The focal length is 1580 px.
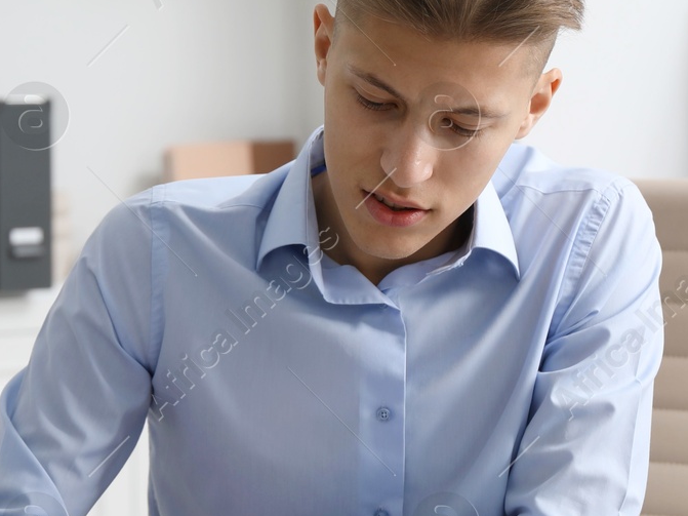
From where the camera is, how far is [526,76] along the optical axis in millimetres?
1308

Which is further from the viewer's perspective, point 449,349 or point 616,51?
point 616,51

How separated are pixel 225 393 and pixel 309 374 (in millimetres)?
77

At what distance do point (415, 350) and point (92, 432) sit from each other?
0.30m

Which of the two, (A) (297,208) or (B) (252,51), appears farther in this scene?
(B) (252,51)

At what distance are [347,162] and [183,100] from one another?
203 cm

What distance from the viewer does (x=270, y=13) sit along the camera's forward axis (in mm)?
3378

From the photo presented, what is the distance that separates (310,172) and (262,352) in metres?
0.19

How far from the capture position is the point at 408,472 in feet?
4.54

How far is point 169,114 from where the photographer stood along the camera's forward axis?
327 cm

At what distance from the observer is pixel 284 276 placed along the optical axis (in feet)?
4.66

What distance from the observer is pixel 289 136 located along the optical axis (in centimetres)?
342

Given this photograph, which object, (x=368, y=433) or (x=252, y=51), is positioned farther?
(x=252, y=51)

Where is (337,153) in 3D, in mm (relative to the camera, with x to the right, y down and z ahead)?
(-5, -86, 1311)

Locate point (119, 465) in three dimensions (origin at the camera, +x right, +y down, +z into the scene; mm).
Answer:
(-212, 196, 1479)

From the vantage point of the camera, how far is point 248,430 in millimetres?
1385

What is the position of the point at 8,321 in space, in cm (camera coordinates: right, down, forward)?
(-61, 12, 286)

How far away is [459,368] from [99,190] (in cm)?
190

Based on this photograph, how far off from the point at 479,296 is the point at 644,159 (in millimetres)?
1679

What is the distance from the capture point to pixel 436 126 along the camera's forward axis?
1.27m

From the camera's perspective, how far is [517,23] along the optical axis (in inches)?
49.7
